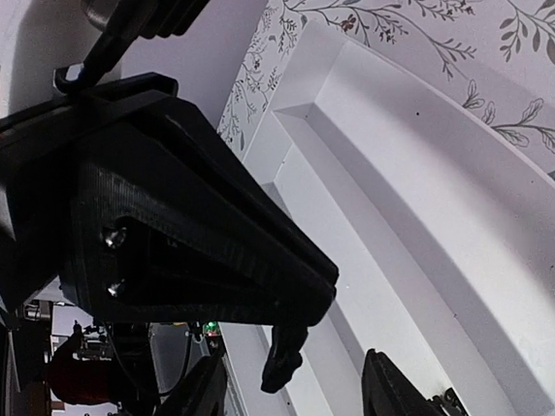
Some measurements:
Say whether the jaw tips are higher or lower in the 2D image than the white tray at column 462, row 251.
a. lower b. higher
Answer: a.
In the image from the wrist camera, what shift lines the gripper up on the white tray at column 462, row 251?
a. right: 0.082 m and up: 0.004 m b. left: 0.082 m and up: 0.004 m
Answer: a.
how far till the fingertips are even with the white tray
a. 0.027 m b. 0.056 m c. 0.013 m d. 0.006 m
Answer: b.
